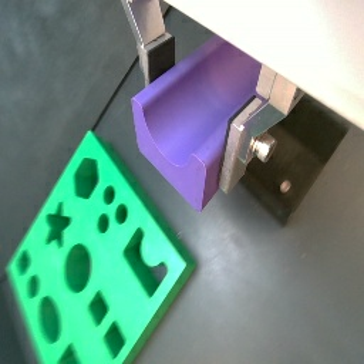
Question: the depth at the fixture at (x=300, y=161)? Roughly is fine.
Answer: 28 cm.

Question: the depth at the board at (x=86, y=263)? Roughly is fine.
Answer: 37 cm.

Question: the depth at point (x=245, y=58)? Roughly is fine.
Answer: 19 cm.

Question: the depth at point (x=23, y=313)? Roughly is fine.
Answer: 41 cm.

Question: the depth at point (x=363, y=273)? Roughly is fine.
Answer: 24 cm.

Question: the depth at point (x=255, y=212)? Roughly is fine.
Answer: 30 cm.

